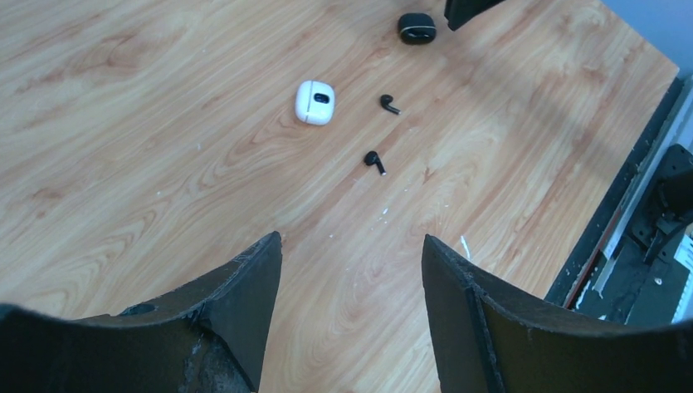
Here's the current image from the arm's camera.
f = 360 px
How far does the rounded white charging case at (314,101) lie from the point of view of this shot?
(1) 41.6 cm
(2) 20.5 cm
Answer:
1
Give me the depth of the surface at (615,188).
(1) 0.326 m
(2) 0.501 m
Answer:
2
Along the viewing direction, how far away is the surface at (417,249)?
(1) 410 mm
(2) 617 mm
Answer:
1
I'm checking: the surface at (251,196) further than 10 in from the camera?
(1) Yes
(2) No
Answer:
1
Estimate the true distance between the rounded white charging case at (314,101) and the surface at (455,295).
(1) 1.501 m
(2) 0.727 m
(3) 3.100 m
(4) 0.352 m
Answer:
4
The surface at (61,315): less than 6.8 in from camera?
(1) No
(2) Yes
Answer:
1
